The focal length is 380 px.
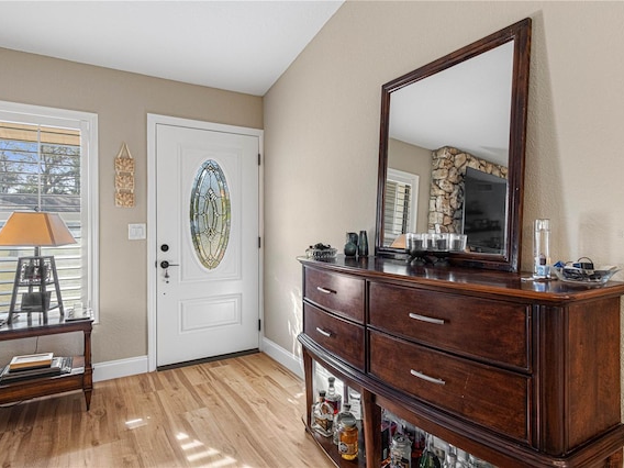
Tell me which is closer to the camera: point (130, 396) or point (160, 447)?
point (160, 447)

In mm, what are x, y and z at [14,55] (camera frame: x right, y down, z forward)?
(-2181, -1310, 2748)

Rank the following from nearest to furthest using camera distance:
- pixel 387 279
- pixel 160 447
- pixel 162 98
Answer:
pixel 387 279
pixel 160 447
pixel 162 98

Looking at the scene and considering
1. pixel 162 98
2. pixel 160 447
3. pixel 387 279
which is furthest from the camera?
pixel 162 98

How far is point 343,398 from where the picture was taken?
2.34 metres

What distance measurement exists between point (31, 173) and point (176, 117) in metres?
1.19

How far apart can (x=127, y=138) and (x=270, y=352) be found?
228 cm

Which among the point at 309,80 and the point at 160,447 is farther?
the point at 309,80

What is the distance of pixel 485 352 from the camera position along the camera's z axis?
1.21m

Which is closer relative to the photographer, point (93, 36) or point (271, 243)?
point (93, 36)

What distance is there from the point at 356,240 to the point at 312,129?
1144mm

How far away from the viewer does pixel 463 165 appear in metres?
1.77

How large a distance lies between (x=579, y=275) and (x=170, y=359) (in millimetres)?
3163

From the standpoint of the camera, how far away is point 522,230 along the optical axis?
1534 millimetres

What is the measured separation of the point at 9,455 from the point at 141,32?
108 inches

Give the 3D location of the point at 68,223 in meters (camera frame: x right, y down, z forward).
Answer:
(-1.89, -0.08, 2.91)

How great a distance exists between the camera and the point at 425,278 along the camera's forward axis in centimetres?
138

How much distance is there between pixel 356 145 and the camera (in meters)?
2.48

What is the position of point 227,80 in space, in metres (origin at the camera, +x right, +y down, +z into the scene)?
(-0.76, -1.38, 3.40)

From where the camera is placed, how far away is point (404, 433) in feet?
6.24

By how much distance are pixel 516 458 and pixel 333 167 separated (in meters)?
1.99

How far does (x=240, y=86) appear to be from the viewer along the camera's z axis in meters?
3.52

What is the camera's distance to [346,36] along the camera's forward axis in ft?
8.43
